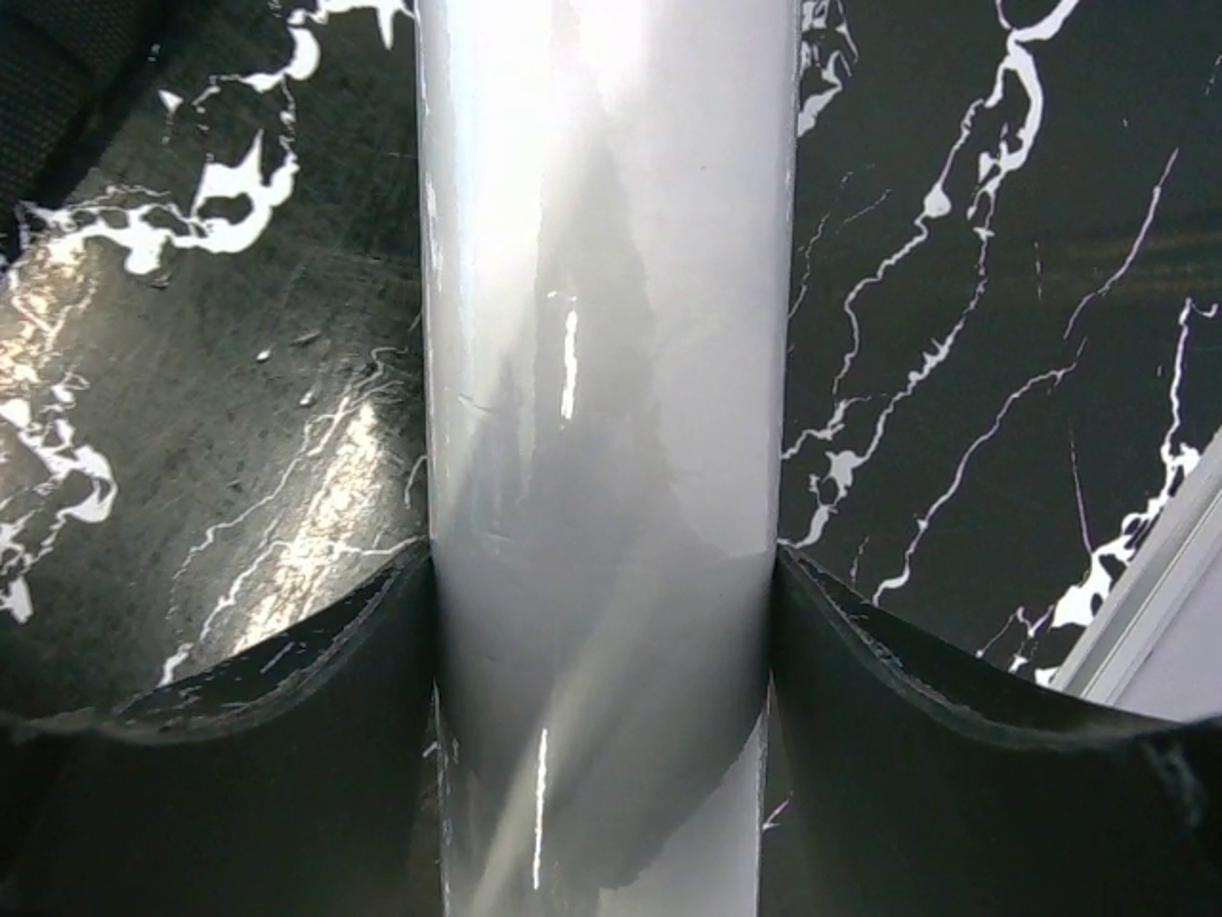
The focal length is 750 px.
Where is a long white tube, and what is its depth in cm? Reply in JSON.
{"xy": [608, 138], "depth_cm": 10.0}
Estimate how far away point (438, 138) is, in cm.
11.1
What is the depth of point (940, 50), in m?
0.177
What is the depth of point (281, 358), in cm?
16.7
